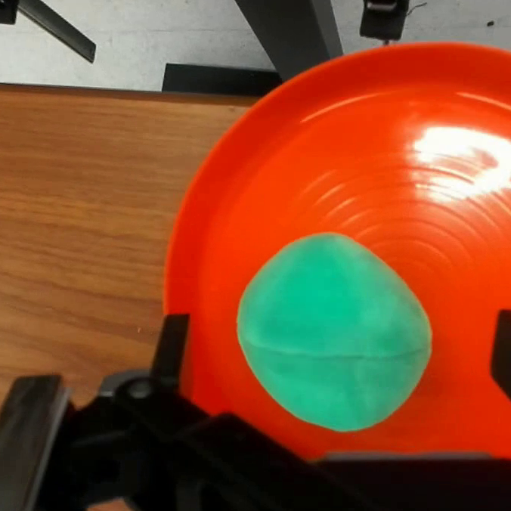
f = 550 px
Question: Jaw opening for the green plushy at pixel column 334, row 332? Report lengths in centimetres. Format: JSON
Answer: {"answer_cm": 6.5}

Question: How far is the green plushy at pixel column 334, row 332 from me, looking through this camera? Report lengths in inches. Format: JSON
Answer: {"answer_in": 6.8}

